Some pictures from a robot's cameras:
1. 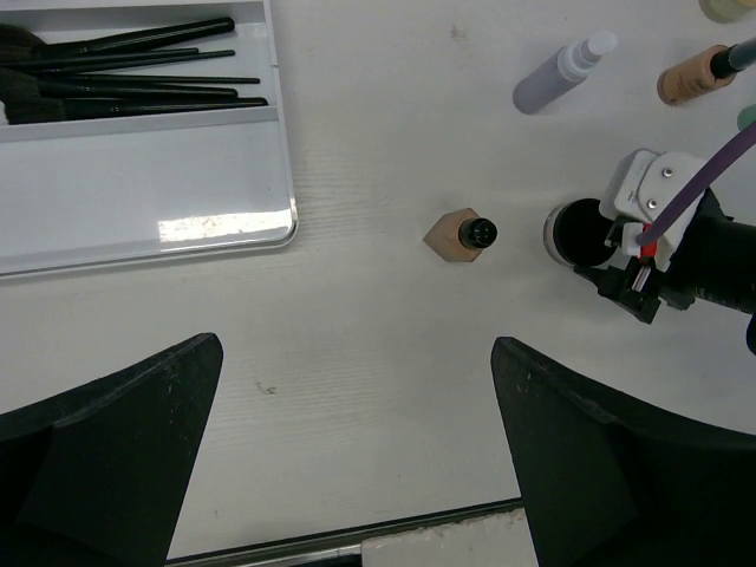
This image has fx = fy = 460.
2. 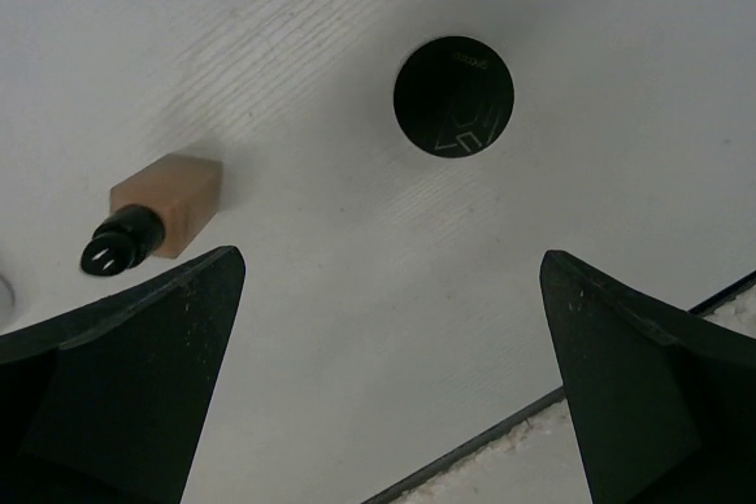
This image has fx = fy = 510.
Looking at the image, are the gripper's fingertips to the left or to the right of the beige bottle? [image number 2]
right
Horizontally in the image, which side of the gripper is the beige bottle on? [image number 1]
right
